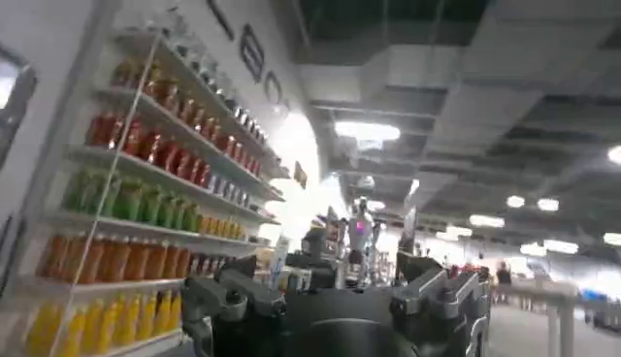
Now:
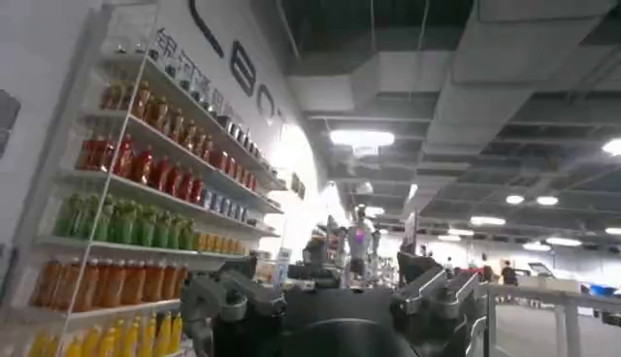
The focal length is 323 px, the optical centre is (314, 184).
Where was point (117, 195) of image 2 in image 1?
[125, 173]
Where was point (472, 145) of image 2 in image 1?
[477, 144]
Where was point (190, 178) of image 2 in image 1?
[196, 160]
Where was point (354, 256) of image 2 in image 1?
[353, 248]
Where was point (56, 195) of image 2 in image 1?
[65, 169]
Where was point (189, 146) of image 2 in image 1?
[197, 128]
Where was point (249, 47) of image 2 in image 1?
[260, 31]
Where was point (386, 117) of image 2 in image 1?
[393, 111]
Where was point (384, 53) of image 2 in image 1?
[396, 46]
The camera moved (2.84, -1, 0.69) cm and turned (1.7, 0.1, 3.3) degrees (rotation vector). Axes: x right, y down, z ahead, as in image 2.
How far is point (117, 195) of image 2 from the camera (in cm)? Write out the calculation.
Match in image 1: (125, 173)
Lens distortion: small
Corrected for the turn = (125, 173) rotated by (-1.7, -0.1, -3.3) degrees = (124, 193)
Disparity in x = 124 − 117 = 7 px, too small to triangulate
Depth ≈ 174.3 cm
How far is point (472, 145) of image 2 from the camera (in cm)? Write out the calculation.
Match in image 1: (477, 144)
Lens distortion: small
Corrected for the turn = (477, 144) rotated by (-1.7, -0.1, -3.3) degrees = (473, 144)
Disparity in x = 473 − 472 = 1 px, too small to triangulate
Depth ≈ 625.0 cm
